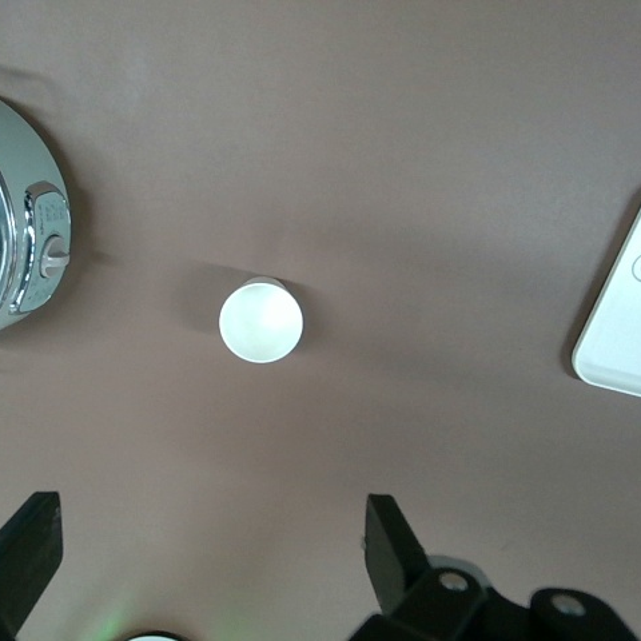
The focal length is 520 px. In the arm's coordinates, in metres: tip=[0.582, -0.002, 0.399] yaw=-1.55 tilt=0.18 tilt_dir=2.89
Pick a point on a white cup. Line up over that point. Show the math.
White cup: pixel (261, 321)
Spot straight below the gripper: (251, 302)
Offset right in the picture ≈ 0.009 m
Offset up in the picture ≈ -0.018 m
Picture right, in the arm's axes = (cos(yaw), sin(yaw)) = (cos(-1.55), sin(-1.55)) = (0.021, -1.000)
Picture up, in the arm's axes = (-sin(yaw), cos(yaw)) = (1.000, 0.021)
Move = offset right · picture right + offset up · picture up = 0.009 · (0.021, -1.000) + (-0.018) · (1.000, 0.021) = (-0.018, -0.009) m
Goal = tip + move = (0.582, -0.002) + (-0.018, -0.009) = (0.564, -0.011) m
Distance to move = √((-0.018)² + (-0.009)²) = 0.02012 m
Lined up already (within 0.02 m)? 0.02012 ≥ 0.02, so no
